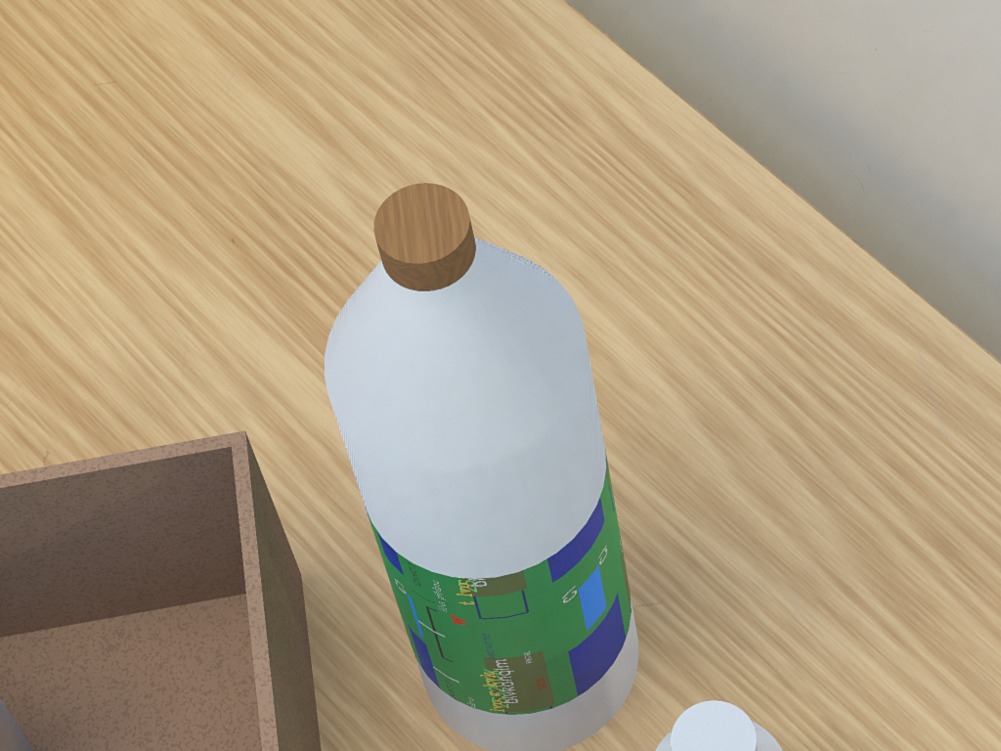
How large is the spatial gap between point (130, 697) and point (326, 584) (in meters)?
0.092

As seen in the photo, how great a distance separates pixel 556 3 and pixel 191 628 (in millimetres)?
348

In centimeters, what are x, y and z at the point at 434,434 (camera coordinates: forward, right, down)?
(91.2, -2.1, 1.9)

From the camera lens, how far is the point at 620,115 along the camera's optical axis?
1.271m

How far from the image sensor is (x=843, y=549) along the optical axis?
1147 mm

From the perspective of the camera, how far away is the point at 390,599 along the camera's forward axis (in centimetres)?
115.9

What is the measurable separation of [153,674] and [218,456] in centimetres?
12.7

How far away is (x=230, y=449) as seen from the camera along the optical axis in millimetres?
1066

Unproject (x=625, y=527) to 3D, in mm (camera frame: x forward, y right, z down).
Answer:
(1163, 51, 62)

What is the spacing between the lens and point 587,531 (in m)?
0.996

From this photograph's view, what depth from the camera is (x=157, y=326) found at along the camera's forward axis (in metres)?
1.242

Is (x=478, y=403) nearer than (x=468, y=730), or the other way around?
(x=478, y=403)

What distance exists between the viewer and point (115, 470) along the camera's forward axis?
1.068 m

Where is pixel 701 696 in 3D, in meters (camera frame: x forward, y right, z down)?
(1.121, 0.080, 0.127)

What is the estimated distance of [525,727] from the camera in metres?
1.092

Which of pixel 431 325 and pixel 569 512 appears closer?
pixel 431 325

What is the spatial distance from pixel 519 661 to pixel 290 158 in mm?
329

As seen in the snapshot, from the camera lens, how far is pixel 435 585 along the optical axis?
99.7 centimetres

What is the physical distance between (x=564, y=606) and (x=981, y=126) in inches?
11.08

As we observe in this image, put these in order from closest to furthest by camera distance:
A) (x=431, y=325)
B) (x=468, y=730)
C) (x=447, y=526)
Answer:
(x=431, y=325) < (x=447, y=526) < (x=468, y=730)

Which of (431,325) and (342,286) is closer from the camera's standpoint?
(431,325)

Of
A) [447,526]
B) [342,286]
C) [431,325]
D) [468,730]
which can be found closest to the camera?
[431,325]

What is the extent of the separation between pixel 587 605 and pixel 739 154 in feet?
0.968
